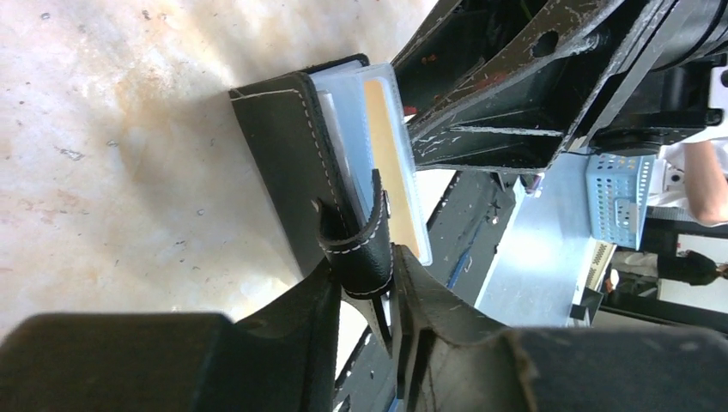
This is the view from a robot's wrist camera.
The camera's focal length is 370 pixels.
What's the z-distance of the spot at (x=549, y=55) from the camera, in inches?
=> Approximately 5 inches.
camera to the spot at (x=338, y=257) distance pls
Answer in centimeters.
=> Its depth is about 11 centimeters.
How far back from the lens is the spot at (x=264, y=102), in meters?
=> I'd estimate 0.13 meters.
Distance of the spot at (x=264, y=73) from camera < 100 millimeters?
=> no
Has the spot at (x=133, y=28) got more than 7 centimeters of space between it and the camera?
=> yes
